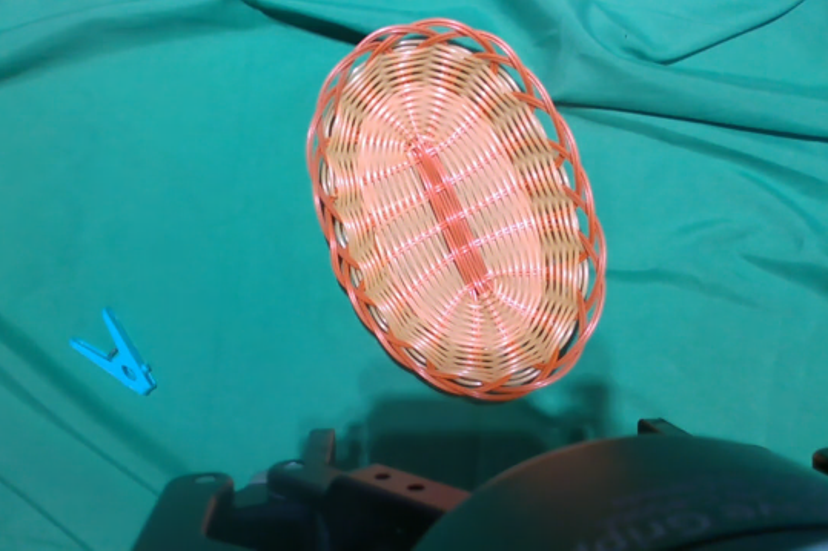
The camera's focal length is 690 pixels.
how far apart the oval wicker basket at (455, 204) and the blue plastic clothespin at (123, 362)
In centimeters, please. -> Roughly 22.1 centimeters
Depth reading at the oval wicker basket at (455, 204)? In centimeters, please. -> Roughly 41.6 centimeters
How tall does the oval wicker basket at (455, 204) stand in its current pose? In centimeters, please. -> Roughly 3.6 centimeters
